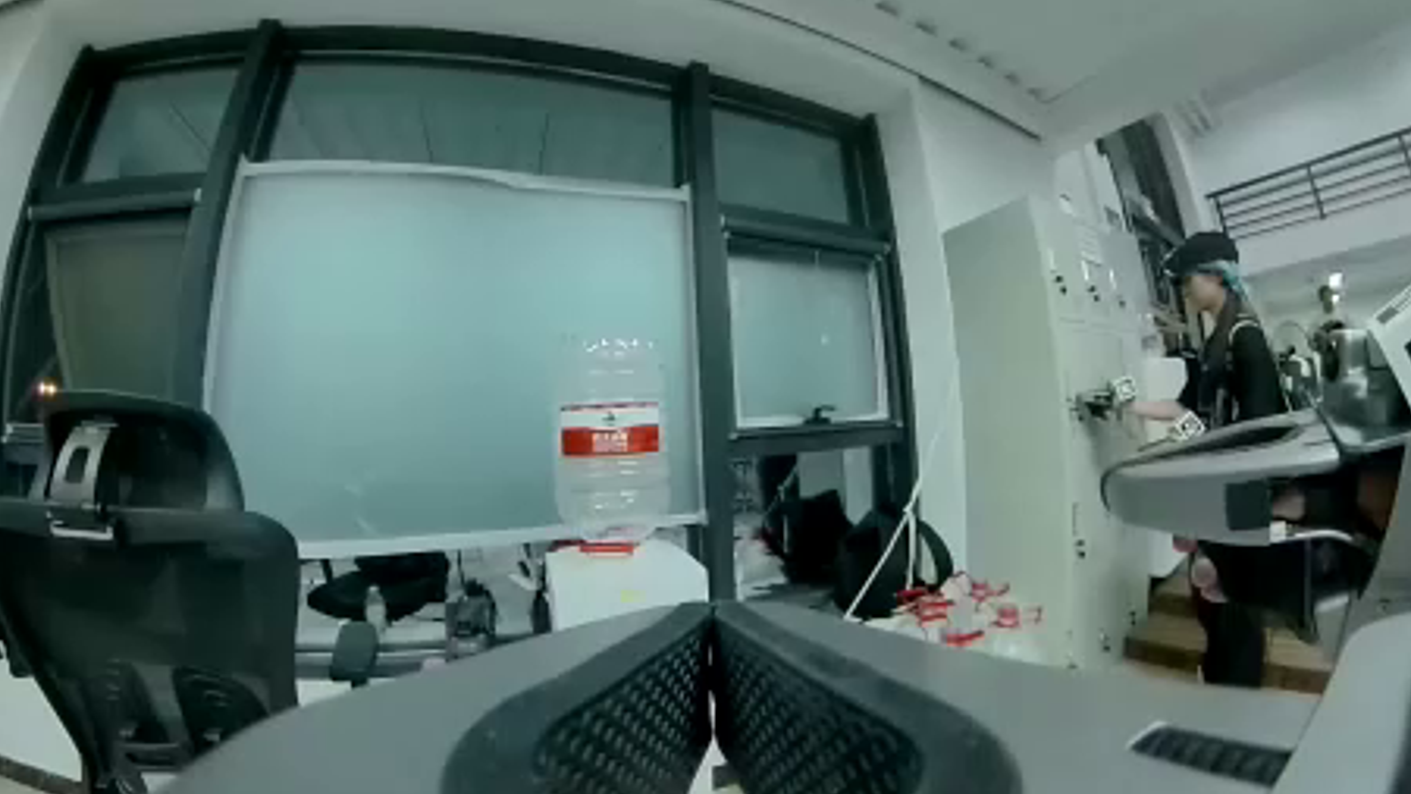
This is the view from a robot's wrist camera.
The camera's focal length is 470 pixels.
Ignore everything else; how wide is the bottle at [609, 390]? Approximately 20.5 cm.
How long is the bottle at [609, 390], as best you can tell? Approximately 39.8 cm.
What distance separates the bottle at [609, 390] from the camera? Approximately 88.5 cm.
